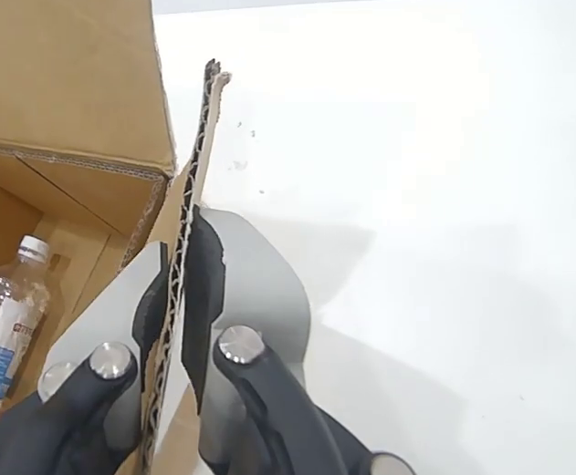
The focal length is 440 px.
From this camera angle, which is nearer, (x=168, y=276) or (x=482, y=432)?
(x=168, y=276)

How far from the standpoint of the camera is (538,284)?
0.299 m

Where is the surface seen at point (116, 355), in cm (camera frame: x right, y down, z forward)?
(-3.3, 2.3, 8.0)

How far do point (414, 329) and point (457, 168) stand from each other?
121mm

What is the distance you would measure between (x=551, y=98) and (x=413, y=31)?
12.6 centimetres

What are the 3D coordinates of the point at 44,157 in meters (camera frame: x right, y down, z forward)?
(-0.166, -0.056, 0.273)

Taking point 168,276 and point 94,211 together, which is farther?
point 94,211

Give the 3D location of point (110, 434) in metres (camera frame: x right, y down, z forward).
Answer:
(-0.034, 0.038, 0.078)

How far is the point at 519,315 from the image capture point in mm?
295

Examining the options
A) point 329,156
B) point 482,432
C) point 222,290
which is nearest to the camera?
point 222,290

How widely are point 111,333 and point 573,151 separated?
1.091 feet

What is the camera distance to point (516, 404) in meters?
0.276

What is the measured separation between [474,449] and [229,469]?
23.0cm

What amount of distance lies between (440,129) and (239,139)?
0.170 meters

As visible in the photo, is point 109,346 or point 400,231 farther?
point 400,231

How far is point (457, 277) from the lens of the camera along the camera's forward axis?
314 mm

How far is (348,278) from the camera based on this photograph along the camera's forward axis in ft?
1.100

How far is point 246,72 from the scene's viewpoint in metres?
0.451

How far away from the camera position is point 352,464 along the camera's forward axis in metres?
0.076

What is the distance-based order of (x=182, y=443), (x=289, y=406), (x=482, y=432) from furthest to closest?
(x=182, y=443), (x=482, y=432), (x=289, y=406)

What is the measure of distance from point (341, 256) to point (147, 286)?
25.1 centimetres

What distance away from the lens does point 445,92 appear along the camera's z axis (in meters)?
0.371

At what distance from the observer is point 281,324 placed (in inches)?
3.86
